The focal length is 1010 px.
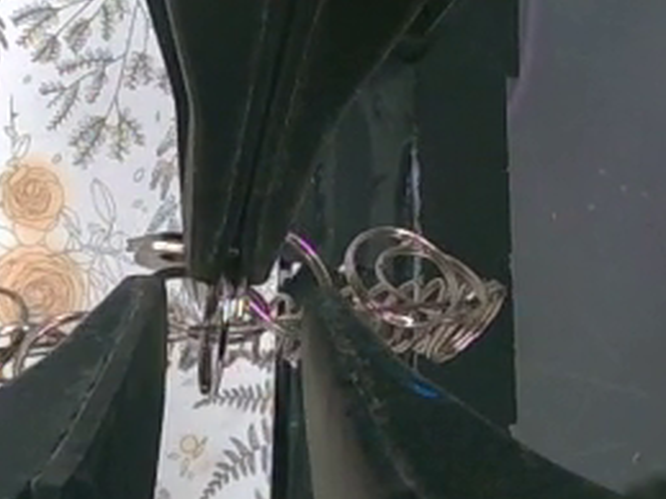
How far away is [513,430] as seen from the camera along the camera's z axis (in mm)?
504

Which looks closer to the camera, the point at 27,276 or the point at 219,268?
the point at 219,268

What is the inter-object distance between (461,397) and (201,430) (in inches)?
5.12

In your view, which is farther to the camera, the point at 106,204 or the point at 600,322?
the point at 600,322

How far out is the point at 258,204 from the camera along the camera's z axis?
146 mm

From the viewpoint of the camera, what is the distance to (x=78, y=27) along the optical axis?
443mm

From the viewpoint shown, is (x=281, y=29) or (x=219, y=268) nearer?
(x=281, y=29)

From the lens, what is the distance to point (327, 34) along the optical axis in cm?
12.0

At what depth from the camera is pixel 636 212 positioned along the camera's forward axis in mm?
562

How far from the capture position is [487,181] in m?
0.521

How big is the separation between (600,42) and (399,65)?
5.27 inches

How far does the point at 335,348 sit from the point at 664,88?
51.8cm

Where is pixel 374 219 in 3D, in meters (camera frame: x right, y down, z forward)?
(0.019, -0.015, 0.490)

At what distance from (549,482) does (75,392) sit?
4.5cm

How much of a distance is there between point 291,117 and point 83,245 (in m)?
0.314

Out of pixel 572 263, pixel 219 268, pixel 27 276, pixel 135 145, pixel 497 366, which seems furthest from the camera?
pixel 572 263

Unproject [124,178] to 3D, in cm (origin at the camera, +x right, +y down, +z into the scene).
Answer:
(-9.3, -3.1, 44.0)

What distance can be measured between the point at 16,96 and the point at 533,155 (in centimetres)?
26.8

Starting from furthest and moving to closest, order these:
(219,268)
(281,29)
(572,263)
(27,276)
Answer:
(572,263)
(27,276)
(219,268)
(281,29)

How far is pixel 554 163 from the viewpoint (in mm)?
544

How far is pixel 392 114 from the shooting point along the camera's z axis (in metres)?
0.503

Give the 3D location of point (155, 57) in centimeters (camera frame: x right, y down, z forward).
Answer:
(-8.2, -8.8, 45.6)

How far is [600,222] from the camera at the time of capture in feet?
1.805
